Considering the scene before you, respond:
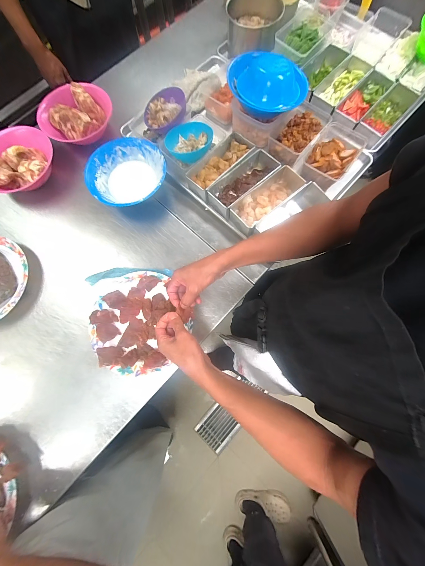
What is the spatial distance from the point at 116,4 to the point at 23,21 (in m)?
0.338

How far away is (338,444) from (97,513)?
55.9 cm

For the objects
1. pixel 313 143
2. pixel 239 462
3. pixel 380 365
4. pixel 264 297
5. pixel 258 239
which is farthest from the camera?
pixel 239 462

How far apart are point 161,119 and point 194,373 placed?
67.0 centimetres

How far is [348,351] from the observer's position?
18.6 centimetres

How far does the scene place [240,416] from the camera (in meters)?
0.331

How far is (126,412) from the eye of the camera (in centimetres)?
49.4

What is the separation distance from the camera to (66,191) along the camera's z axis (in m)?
0.670

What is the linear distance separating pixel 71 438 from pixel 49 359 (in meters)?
0.193

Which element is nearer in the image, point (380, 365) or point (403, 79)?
point (380, 365)

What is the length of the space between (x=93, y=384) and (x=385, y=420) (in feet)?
1.903

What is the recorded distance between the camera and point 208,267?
40.0cm

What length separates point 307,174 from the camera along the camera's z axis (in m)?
0.591

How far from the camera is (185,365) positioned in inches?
14.43

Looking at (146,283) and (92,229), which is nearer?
(146,283)

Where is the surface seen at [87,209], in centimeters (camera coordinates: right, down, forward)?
(-37.3, -21.9, 61.9)

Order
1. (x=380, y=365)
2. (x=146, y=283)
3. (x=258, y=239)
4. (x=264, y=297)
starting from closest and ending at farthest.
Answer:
(x=380, y=365) → (x=258, y=239) → (x=264, y=297) → (x=146, y=283)

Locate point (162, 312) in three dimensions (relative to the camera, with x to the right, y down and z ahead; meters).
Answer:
(-0.125, 0.074, 0.517)

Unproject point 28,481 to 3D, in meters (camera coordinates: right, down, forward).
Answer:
(-0.400, 0.433, 0.452)

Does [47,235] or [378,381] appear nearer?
[378,381]

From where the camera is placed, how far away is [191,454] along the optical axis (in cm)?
117.1

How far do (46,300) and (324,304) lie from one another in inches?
25.88

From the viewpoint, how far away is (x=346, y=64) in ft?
2.146
